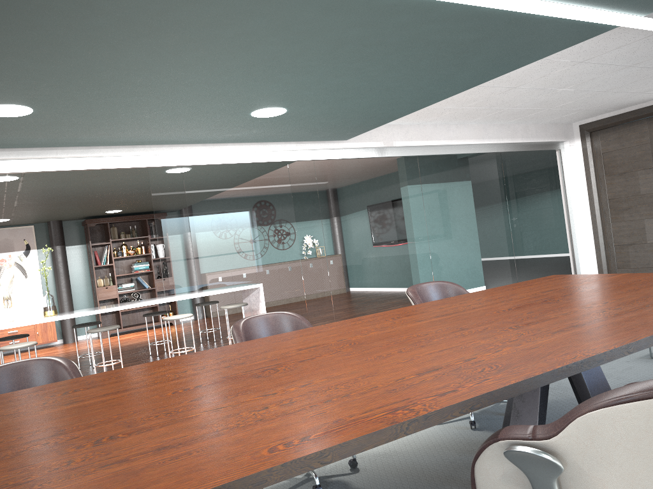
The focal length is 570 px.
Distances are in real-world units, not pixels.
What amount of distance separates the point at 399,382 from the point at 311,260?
3868mm

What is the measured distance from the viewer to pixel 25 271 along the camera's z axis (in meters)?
9.21

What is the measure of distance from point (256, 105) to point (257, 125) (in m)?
0.58

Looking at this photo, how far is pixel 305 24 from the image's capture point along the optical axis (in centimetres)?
245

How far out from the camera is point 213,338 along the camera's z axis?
4748mm

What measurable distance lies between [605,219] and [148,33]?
6.33m

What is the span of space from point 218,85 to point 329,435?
2.48m

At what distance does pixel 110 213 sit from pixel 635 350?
8.99 meters

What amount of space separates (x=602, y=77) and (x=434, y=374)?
4398 millimetres

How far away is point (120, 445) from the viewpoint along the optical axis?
3.97 ft

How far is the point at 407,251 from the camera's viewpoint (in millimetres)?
5846

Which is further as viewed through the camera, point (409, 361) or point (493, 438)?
point (409, 361)

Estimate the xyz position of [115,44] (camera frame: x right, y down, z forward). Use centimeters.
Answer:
(-90, -85, 240)

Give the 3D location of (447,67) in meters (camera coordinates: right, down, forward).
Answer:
(0.73, -1.06, 3.40)

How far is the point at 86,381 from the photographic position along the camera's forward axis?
1994 millimetres

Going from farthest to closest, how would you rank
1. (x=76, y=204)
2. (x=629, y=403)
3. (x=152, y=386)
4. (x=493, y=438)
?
1. (x=76, y=204)
2. (x=152, y=386)
3. (x=493, y=438)
4. (x=629, y=403)

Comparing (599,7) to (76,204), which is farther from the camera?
(76,204)

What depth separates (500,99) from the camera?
525 cm

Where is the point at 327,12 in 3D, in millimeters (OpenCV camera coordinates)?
(4, -967, 2352)

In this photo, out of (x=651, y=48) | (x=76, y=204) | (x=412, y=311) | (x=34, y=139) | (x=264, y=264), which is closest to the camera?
(x=412, y=311)

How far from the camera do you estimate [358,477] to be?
2.58 meters

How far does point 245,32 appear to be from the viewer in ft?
8.03

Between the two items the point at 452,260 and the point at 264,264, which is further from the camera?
the point at 452,260
